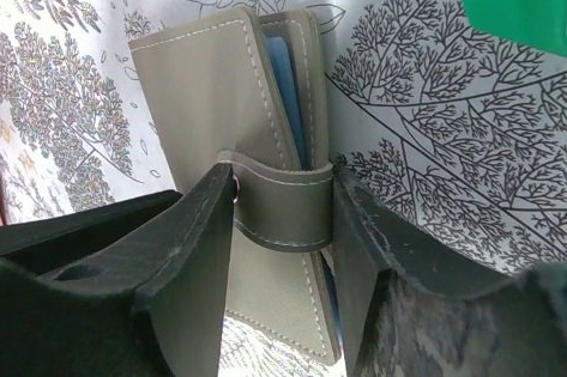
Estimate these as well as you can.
Prompt: State the distance between the gripper fingertips and the card holder seen at <201, 61>. [inches] Leave out the unit.
Response: 1.6

Prompt: camera to the strap distance pls
[inches] Leave out the unit.
Response: 5.4

